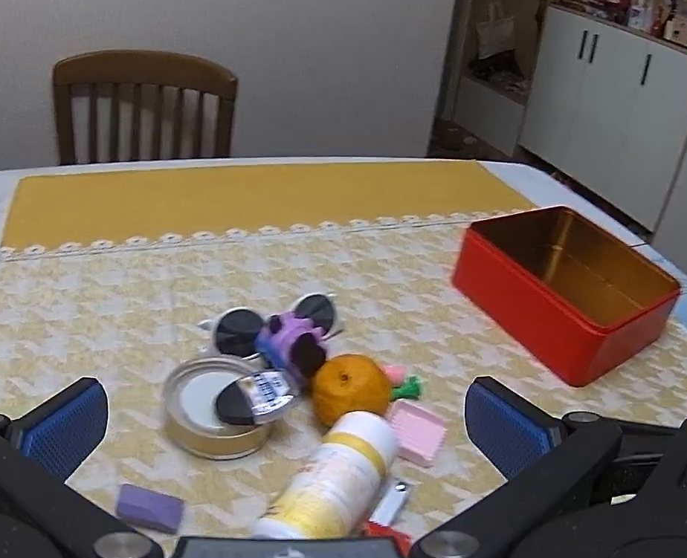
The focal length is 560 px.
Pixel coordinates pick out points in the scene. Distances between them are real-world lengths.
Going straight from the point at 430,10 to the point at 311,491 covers 148.9 cm.
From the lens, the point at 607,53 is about 226.3 cm away.
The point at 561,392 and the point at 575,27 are 255.6 cm apart.
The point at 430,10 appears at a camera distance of 145.5 cm.
